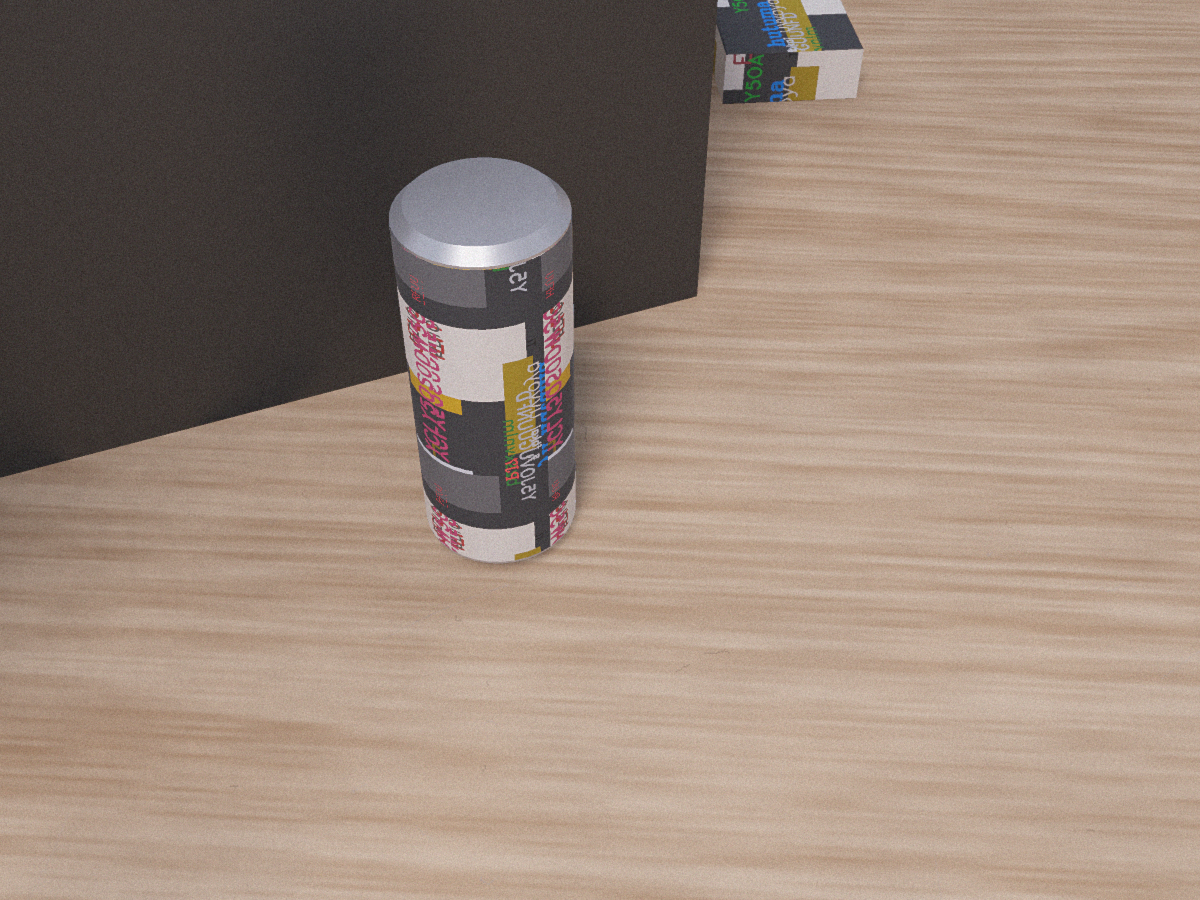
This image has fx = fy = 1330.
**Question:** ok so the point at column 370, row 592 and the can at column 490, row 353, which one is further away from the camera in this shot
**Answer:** the point at column 370, row 592

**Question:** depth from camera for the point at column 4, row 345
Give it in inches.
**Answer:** roughly 17.9 inches

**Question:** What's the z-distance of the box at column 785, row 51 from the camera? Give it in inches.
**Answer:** roughly 26.1 inches

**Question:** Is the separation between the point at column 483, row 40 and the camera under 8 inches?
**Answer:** no

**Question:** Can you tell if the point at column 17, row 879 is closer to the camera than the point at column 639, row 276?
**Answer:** yes

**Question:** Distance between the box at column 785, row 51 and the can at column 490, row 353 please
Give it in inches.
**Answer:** roughly 13.5 inches

